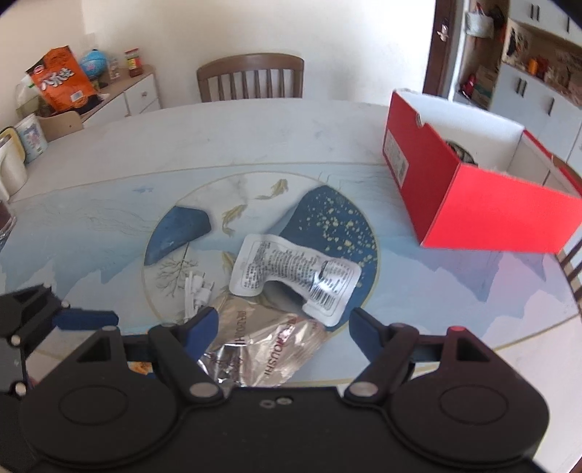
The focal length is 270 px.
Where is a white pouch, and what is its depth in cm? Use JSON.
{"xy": [326, 281], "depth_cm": 22.6}
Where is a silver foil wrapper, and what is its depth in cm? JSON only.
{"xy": [261, 344], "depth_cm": 16.2}
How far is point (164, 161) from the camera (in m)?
0.388
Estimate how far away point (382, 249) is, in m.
0.264
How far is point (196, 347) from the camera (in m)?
0.103
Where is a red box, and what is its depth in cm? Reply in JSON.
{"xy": [477, 221], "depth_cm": 22.5}
